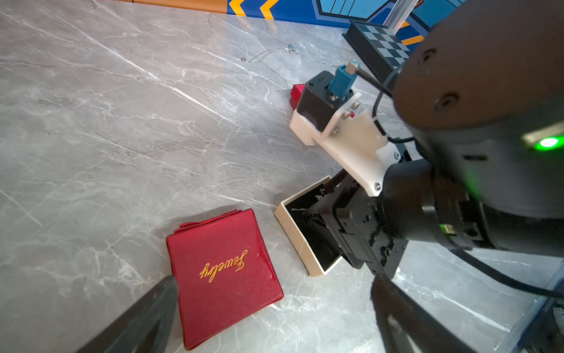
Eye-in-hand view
How far left/right must the TCP travel to sit in line with the red jewelry box at [224, 272]? Answer in a sentence. The TCP must translate sideways to align with the red jewelry box at [224, 272], by 5 centimeters left.
remaining end effector advance to the red jewelry box at [224, 272]? Answer in a sentence. Along where the gripper points, the separation between its tips and the red jewelry box at [224, 272] is 6 centimeters.
